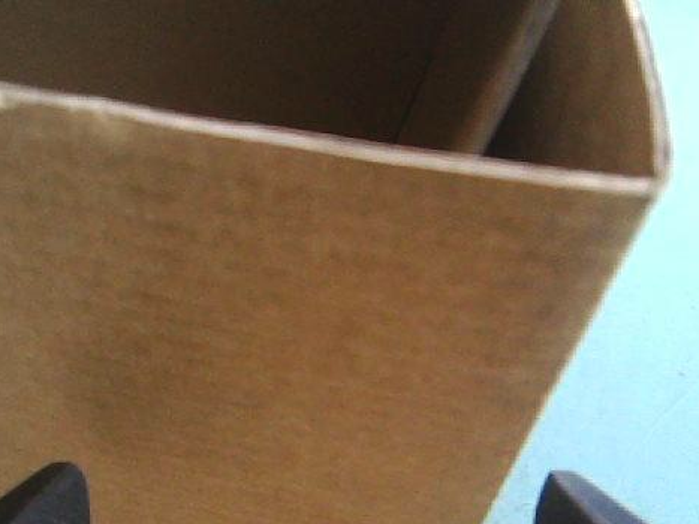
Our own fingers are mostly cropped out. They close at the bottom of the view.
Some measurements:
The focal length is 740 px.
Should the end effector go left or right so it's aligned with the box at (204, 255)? Left.
